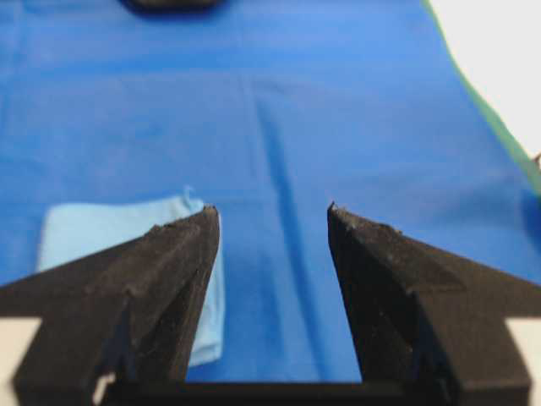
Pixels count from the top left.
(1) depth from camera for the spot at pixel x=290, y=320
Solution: 41.1 cm
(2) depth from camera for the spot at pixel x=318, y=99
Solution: 55.6 cm
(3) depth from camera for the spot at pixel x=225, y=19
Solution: 63.8 cm
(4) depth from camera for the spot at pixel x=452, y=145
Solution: 52.2 cm
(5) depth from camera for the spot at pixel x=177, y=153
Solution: 50.9 cm
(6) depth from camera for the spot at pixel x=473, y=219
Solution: 47.0 cm
